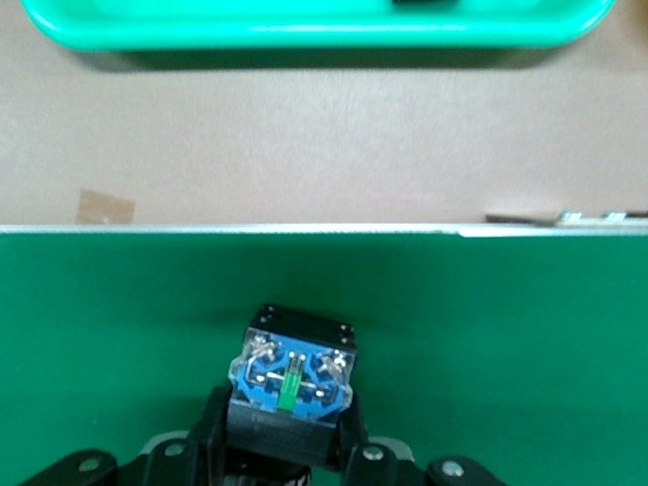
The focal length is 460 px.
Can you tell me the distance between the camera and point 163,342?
0.161m

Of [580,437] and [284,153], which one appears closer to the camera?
[580,437]

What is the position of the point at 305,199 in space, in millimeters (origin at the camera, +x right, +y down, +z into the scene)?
(-9, -21, 222)

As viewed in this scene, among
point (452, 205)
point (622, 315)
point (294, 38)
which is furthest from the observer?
point (452, 205)

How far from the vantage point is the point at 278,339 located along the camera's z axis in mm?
139

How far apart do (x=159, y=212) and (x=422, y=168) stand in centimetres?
13.1

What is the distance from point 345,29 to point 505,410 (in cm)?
16.0

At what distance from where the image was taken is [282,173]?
22.2 cm

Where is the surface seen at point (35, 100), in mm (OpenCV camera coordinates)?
(-145, -72, 225)

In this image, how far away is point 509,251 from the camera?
0.151 m

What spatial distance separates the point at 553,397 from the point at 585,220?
6.2 centimetres

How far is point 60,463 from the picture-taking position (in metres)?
0.108

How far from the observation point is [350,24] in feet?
0.620

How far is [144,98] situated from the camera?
22.2cm

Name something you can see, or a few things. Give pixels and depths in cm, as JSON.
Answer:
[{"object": "button", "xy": [292, 389], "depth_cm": 13.4}]

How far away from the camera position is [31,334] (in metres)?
0.164

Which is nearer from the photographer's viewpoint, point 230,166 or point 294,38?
point 294,38

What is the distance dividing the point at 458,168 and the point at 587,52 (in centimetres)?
7.6
